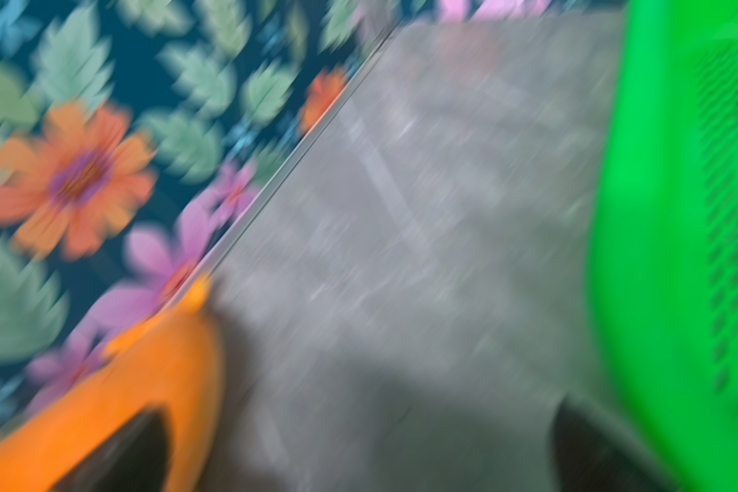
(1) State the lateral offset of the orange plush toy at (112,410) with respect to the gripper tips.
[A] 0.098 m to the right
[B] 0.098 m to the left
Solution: [B] 0.098 m to the left
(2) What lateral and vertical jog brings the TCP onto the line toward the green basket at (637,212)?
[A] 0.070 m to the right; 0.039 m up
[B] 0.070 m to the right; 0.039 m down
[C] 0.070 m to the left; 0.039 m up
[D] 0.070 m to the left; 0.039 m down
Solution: [A] 0.070 m to the right; 0.039 m up
